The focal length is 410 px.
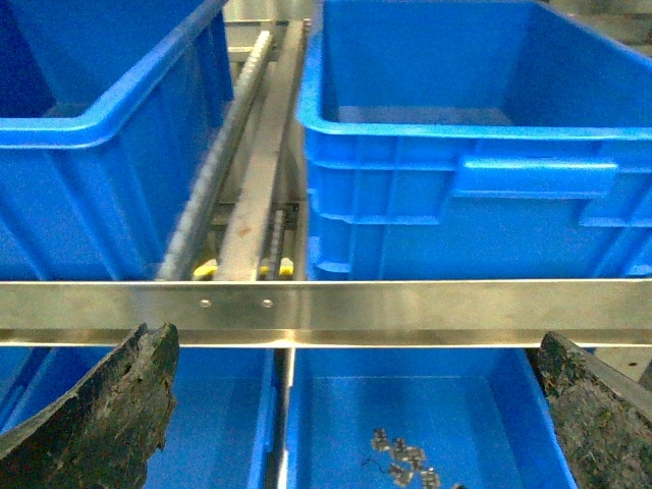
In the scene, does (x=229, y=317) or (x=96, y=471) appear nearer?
(x=96, y=471)

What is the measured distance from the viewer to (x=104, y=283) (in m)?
0.335

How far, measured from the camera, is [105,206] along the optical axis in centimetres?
31.2

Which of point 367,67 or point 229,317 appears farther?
point 367,67

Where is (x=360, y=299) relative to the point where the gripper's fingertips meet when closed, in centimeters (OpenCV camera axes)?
(2.0, 1.8, 23.1)

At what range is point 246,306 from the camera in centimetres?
35.0

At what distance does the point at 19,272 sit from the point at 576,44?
661 millimetres

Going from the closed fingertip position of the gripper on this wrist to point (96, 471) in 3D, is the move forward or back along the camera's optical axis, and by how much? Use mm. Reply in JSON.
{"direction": "back", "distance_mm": 31}

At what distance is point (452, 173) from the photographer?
0.298 metres

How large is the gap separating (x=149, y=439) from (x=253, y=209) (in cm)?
39.6

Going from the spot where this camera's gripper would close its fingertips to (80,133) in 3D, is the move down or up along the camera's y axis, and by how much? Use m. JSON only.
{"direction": "up", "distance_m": 0.098}

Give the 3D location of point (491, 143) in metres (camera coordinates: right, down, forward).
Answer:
(0.114, -0.073, 0.278)

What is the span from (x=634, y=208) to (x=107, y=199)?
0.411 m

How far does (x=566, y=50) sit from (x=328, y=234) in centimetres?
41.6

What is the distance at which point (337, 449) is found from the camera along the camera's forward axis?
0.803 metres

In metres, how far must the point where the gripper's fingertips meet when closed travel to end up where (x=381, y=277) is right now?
0.266

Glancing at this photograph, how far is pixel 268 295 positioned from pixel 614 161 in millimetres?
278

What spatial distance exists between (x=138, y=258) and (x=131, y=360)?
298 mm

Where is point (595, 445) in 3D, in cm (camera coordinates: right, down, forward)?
(5.3, 3.9, 8.0)

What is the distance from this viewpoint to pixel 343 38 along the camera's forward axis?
643 millimetres

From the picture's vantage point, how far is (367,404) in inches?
34.21

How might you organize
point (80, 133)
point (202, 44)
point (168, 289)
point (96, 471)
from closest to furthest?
point (96, 471), point (80, 133), point (168, 289), point (202, 44)

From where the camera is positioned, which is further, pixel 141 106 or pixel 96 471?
pixel 141 106

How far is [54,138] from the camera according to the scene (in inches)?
10.33

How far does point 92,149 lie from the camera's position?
0.280 meters

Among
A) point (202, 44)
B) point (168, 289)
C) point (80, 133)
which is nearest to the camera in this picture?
point (80, 133)

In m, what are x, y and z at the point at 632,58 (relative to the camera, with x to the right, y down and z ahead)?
(0.309, -0.193, 0.406)
